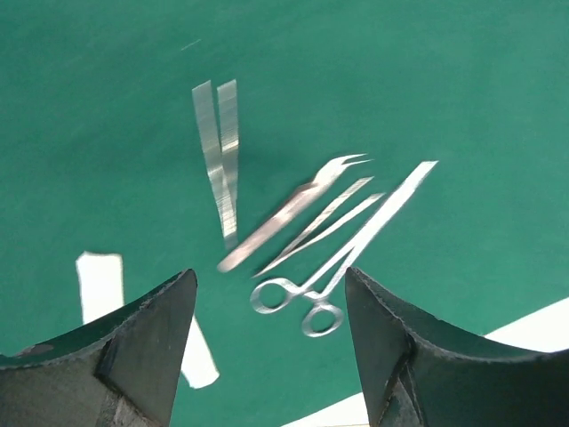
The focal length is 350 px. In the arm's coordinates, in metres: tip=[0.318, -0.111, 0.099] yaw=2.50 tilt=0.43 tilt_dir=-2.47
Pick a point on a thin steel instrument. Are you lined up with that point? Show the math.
Thin steel instrument: pixel (402, 195)
Spot straight below the gripper: (260, 201)
Offset right in the image ≈ 0.096 m
Offset up in the image ≈ 0.000 m
Image right, in the arm's axes = (cos(yaw), sin(yaw)) = (cos(2.50), sin(2.50)) = (-0.801, 0.598)
Image up, in the arm's axes = (-sin(yaw), cos(yaw)) = (-0.598, -0.801)
Move = offset right · image right + offset up · image up = 0.096 · (-0.801, 0.598) + 0.000 · (-0.598, -0.801) = (-0.077, 0.057) m
Target = tip + move = (0.318, -0.111) + (-0.077, 0.057) = (0.241, -0.054) m
Length of the move = √((-0.077)² + 0.057²) = 0.096 m
Lined up (within 0.02 m)? 0.096 ≥ 0.02, so no
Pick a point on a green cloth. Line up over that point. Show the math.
Green cloth: pixel (457, 84)
Spot straight below the gripper: (260, 201)
Offset right in the image ≈ 0.120 m
Offset up in the image ≈ 0.072 m
Image right, in the arm's axes = (cos(yaw), sin(yaw)) = (cos(2.50), sin(2.50)) = (-0.801, 0.598)
Image up, in the arm's axes = (-sin(yaw), cos(yaw)) = (-0.598, -0.801)
Move = offset right · image right + offset up · image up = 0.120 · (-0.801, 0.598) + 0.072 · (-0.598, -0.801) = (-0.139, 0.014) m
Target = tip + move = (0.318, -0.111) + (-0.139, 0.014) = (0.179, -0.097) m
Length of the move = √((-0.139)² + 0.014²) = 0.140 m
Lined up to begin with (within 0.02 m)? 0.140 ≥ 0.02, so no
